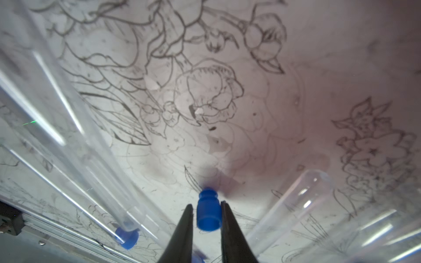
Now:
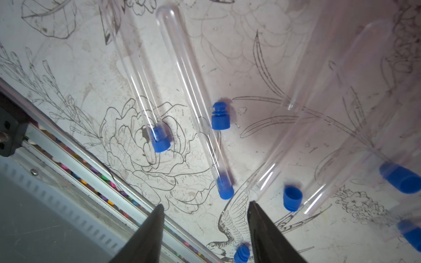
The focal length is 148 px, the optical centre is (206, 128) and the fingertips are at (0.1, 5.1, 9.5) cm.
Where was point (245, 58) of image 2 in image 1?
[182, 184]
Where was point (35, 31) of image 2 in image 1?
out of view
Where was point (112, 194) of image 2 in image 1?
[108, 254]
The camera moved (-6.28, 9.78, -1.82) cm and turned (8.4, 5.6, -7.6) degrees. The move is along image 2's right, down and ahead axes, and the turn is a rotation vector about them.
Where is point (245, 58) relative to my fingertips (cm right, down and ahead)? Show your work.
In image 1: (182, 184)
Lens distortion: small
With the camera's turn undone = (182, 184) rotated by (-8.4, -5.6, 7.6) degrees = (155, 207)
Parallax in y = 207 − 58 = 149 px
Pixels from centre = 207 − 128 = 79 px
Depth = (focal length × move down − pixels from centre × move ahead) ÷ parallax = (148 × 9.78 − 79 × (-1.82)) ÷ 149 = (1447.44 − (-143.78)) ÷ 149 = 1591.22 ÷ 149 = 10.7 cm
Right of the camera ≈ 2.8 cm
Down from the camera ≈ -4.7 cm
Offset = (right, down, depth) − fingertips = (2.8, -4.7, 10.7) − (0.1, 5.1, 9.5) = (2.7, -9.8, 1.2) cm
Between the fingers? no
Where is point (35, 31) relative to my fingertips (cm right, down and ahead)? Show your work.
In image 1: out of view, so can't triangulate
Depth by eye ≈ 12.9 cm
Right of the camera ≈ -15.0 cm
Down from the camera ≈ -7.9 cm
Offset = (right, down, depth) − fingertips = (-15.0, -7.9, 12.9) − (0.1, 5.1, 9.5) = (-15.1, -13.0, 3.4) cm
Between the fingers? no
